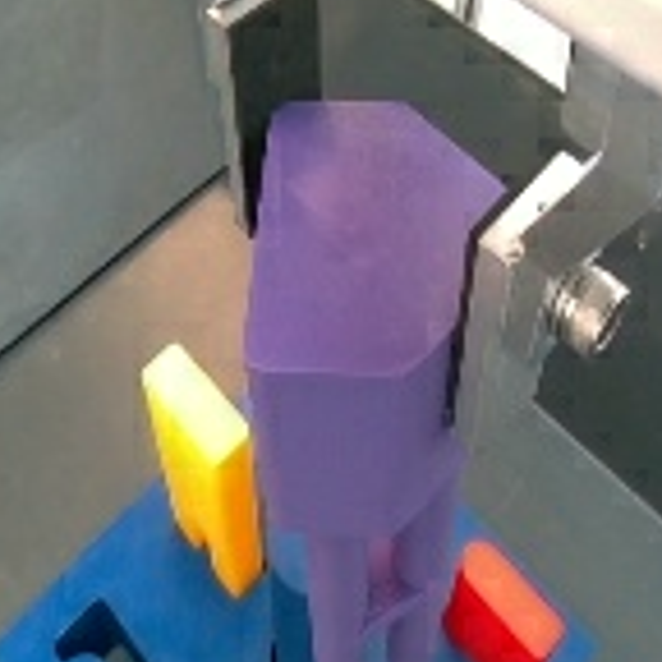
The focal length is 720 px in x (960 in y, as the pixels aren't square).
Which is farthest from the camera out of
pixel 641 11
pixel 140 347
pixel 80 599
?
pixel 140 347

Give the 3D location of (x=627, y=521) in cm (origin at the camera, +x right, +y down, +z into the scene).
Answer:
(19.6, 9.4, 46.2)

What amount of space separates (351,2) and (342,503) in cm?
43.8

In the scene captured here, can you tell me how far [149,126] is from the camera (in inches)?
23.01

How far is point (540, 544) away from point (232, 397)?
0.221 m

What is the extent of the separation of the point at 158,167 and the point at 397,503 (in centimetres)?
49.3

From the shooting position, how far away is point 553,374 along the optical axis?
492 mm

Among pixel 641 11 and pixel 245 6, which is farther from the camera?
pixel 245 6

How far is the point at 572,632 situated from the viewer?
14.66 inches

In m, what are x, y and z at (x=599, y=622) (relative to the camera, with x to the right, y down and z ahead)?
(0.166, 0.135, 0.427)

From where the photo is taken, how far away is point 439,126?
50.3 centimetres

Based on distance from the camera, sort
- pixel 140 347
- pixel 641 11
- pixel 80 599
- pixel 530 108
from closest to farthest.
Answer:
pixel 641 11
pixel 80 599
pixel 530 108
pixel 140 347

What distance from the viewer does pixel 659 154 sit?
3.58 inches

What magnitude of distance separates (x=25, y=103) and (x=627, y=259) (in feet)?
1.387

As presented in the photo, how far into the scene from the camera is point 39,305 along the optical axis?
529 millimetres

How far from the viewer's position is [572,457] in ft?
1.594

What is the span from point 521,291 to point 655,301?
0.365 meters

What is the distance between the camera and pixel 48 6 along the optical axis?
1.798 feet

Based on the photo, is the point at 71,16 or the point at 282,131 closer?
the point at 282,131

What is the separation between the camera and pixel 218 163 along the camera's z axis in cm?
61.4

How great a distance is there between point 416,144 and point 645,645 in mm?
371

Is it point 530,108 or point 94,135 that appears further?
point 94,135

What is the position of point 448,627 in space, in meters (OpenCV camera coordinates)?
(0.062, 0.117, 0.367)
